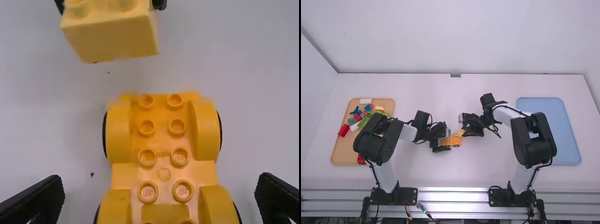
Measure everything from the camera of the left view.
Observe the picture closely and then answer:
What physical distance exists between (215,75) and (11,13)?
19.3 centimetres

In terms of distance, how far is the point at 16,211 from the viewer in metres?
0.067

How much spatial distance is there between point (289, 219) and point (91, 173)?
0.098 metres

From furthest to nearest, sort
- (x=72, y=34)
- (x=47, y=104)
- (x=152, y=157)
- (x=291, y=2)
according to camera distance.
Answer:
(x=291, y=2)
(x=47, y=104)
(x=152, y=157)
(x=72, y=34)

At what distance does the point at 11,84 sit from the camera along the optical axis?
0.151 m

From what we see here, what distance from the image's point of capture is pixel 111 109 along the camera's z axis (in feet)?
0.339

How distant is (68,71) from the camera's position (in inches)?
6.18

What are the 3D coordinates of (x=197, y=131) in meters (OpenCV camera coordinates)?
(0.023, 0.009, 0.095)

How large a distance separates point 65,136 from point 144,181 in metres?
0.066

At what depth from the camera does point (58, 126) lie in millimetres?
134

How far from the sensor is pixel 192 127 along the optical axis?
0.341ft

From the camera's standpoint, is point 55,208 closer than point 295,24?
Yes

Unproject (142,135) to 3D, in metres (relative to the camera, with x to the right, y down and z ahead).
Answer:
(-0.004, 0.012, 0.104)

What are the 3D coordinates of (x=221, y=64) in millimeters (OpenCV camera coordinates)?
(57, -38, 158)

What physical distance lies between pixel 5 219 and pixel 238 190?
10.6 cm

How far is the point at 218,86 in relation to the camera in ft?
0.482

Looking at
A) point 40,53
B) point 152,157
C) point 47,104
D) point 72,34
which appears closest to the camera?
point 72,34

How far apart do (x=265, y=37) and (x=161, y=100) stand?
126 millimetres

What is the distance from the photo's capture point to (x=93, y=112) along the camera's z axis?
0.454 feet

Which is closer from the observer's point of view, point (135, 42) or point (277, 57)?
point (135, 42)

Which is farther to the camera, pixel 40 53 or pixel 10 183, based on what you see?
pixel 40 53

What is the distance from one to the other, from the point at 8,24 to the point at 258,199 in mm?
231

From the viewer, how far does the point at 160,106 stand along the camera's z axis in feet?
0.371
